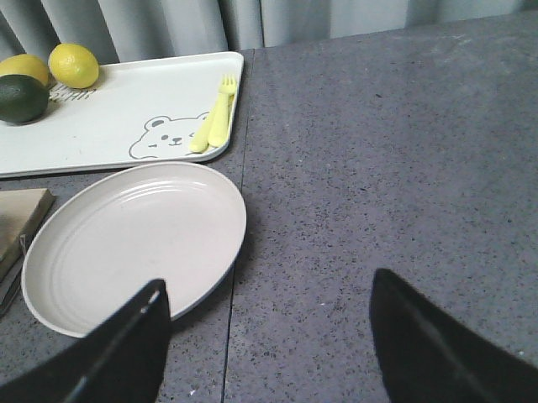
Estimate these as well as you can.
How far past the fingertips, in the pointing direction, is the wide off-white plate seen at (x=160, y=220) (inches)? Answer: 10.9in
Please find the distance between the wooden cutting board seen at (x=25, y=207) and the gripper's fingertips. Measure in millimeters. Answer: 412mm
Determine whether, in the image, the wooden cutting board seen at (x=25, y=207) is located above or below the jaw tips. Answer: above
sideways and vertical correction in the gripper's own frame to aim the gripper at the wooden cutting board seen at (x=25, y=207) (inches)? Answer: left by 10.2in, then down by 3.9in
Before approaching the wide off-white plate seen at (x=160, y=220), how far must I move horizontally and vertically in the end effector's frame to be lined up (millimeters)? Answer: left by 111mm, then down by 101mm
